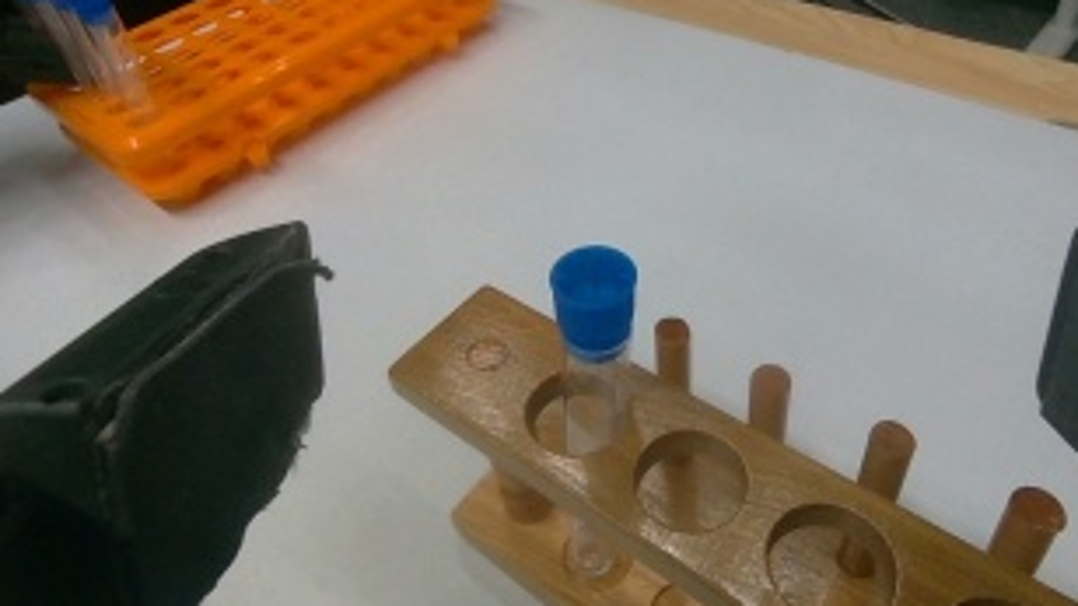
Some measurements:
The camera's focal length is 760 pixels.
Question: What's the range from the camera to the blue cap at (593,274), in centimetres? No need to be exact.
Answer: 15

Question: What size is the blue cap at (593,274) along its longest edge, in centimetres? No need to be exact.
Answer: 2

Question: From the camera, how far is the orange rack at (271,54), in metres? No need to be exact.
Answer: 0.40

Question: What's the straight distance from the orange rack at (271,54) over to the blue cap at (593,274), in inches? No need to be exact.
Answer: 13

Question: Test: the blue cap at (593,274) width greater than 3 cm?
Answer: no

